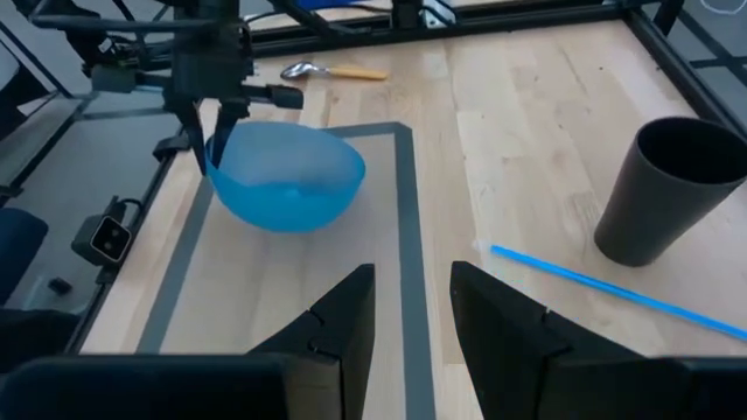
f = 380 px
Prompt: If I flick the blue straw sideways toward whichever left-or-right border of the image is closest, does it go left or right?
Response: Right.

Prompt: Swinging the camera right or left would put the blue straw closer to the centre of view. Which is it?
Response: Right.

